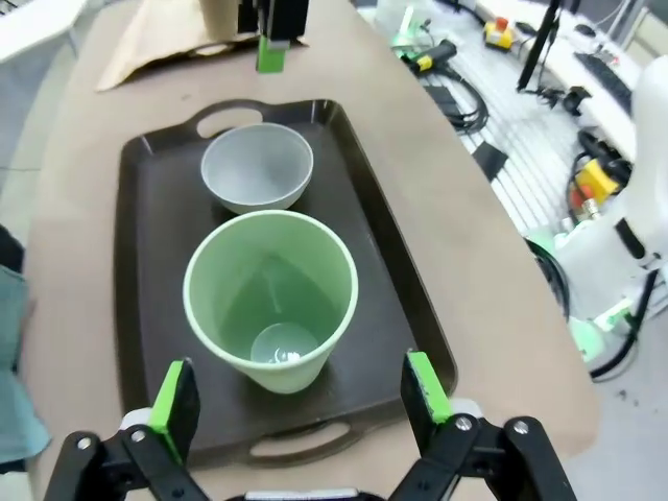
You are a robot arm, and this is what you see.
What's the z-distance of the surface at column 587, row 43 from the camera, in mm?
915

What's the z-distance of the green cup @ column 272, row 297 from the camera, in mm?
289

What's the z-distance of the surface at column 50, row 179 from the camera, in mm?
427

